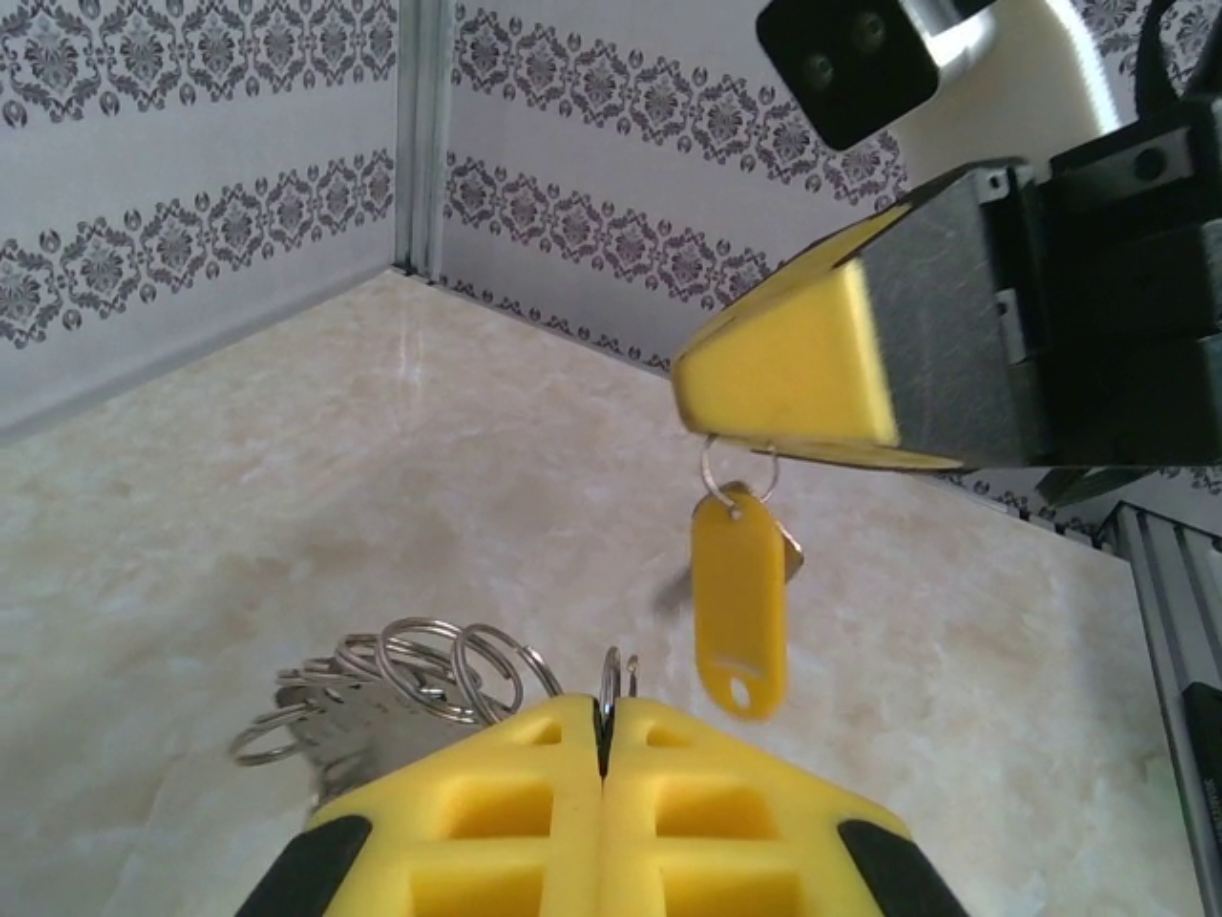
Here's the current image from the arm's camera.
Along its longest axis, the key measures 5.0 centimeters.
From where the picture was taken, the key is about 15.7 centimeters away.
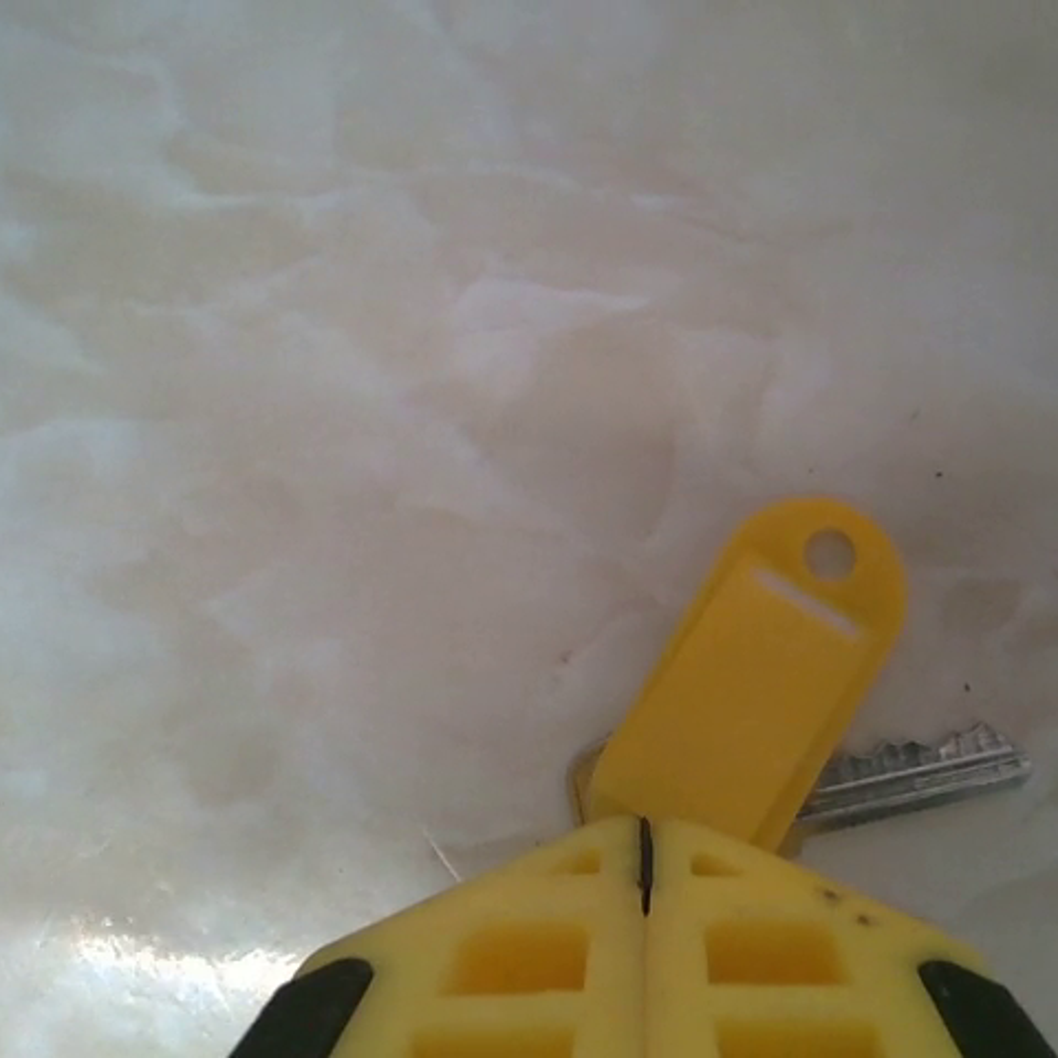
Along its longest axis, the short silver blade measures 2.6 centimeters.
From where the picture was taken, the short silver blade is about 10.0 centimeters away.
